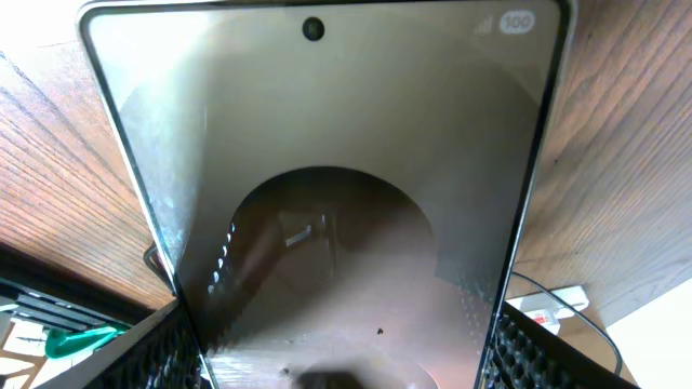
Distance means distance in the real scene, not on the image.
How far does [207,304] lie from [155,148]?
0.138ft

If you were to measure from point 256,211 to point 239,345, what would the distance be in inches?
1.69

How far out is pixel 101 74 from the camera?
66 millimetres

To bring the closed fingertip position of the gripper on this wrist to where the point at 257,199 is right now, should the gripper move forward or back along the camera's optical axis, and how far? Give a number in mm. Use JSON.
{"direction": "back", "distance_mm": 18}

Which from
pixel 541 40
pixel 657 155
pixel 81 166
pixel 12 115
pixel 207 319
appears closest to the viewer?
pixel 541 40

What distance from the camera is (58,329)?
345 mm

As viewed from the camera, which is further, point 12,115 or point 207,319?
point 12,115

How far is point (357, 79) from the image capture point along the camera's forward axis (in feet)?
0.215

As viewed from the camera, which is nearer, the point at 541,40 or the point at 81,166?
the point at 541,40

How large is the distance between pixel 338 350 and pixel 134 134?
0.073 metres

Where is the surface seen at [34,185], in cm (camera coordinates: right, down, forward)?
(-18.6, -0.6, 20.5)

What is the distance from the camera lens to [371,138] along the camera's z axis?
0.071m

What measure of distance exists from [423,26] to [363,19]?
1.0 cm

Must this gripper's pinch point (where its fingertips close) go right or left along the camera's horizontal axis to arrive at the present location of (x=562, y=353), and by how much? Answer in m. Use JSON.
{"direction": "right", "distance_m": 0.042}

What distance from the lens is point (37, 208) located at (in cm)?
22.1

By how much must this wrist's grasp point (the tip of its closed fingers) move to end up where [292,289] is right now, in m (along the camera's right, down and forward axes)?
(-0.013, -0.010, -0.007)

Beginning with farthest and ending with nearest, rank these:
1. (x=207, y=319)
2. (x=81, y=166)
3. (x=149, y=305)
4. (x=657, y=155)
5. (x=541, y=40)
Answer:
1. (x=149, y=305)
2. (x=657, y=155)
3. (x=81, y=166)
4. (x=207, y=319)
5. (x=541, y=40)

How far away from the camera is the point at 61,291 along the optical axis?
0.300 m

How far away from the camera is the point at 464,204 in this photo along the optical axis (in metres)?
0.076

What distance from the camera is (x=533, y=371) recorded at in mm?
77

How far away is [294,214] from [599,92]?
0.207 metres

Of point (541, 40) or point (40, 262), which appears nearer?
point (541, 40)

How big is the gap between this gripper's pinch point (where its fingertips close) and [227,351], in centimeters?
3.5

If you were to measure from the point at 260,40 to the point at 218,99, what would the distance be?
0.014 metres

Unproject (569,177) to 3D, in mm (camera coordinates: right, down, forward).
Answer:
(171, -13, 270)

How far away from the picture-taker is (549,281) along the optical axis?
18.96 inches

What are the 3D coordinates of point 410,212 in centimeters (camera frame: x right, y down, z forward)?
(1.4, 0.4, 7.8)
